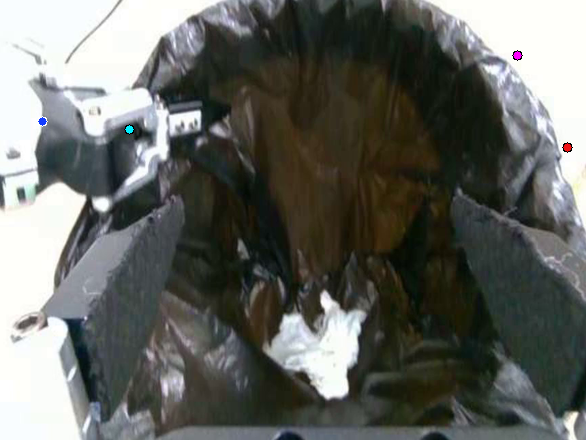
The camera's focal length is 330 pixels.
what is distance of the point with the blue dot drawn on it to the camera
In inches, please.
about 6.2 inches
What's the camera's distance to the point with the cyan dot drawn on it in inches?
about 7.1 inches
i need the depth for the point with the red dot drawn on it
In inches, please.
about 23.2 inches
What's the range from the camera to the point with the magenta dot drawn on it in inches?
about 28.3 inches
